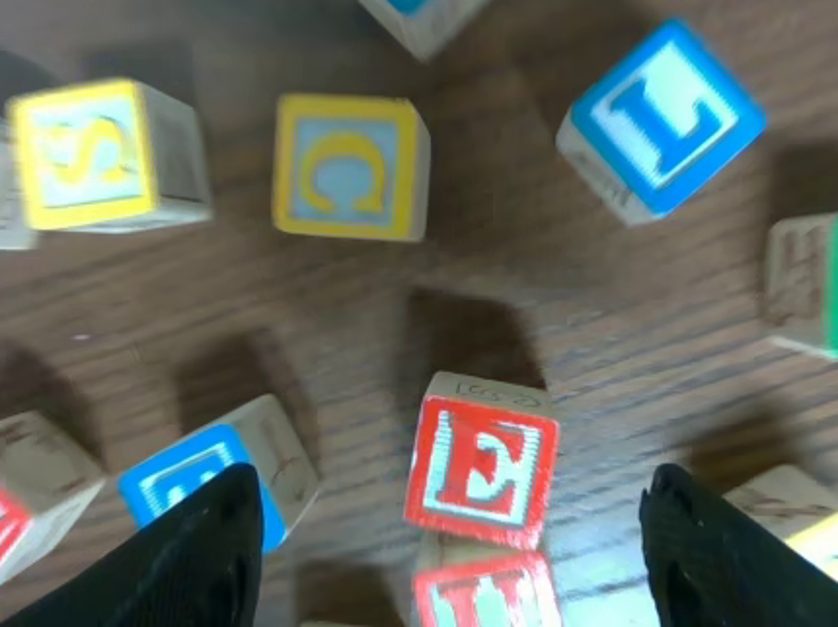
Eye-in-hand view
Operator: Direction to move the blank yellow cube at x=799, y=511 so it's aligned with the gripper (right/left, image frame)?
A. right
B. left
Robot: B
Operator: Based on this camera view, which vertical direction (up or down) moves the gripper away from the blank yellow cube at x=799, y=511?
A. down
B. up
Robot: B
Operator: Taking the blank yellow cube at x=799, y=511 as the fixed target, in which direction, right or left, must the yellow-faced cube at x=353, y=139 travel within the frame?
A. right
B. left
Robot: A
Operator: Tell me whether the blank yellow cube at x=799, y=511 needs to go down or up in the image to reach the yellow-faced cube at x=353, y=139.
A. down
B. up
Robot: B
